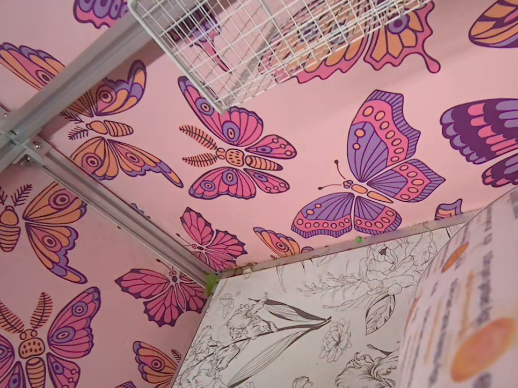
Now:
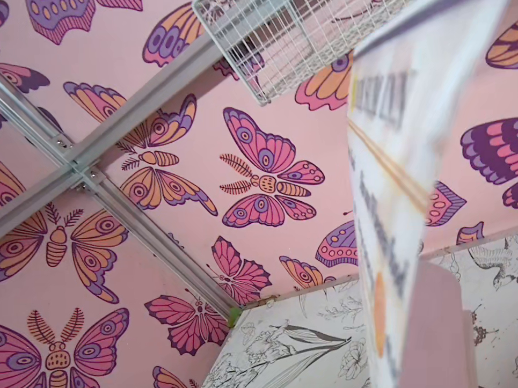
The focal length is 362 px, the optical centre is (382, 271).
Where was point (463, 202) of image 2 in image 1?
[442, 180]
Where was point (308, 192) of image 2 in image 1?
[280, 167]
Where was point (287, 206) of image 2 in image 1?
[258, 180]
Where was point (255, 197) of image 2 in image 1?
[222, 170]
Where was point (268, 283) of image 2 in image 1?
[244, 251]
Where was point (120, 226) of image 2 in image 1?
[76, 199]
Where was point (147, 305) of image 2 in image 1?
[118, 281]
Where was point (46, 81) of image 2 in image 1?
out of view
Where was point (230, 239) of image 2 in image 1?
[199, 210]
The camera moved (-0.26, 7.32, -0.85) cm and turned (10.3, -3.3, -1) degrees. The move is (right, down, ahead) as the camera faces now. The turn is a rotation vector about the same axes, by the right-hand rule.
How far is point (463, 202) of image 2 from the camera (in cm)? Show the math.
Match in image 1: (442, 180)
Lens distortion: small, but non-square pixels can throw off triangulation
Depth ~ 56.4 cm
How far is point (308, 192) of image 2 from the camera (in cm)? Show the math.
Match in image 1: (280, 167)
Lens distortion: small, but non-square pixels can throw off triangulation
Depth ~ 61.4 cm
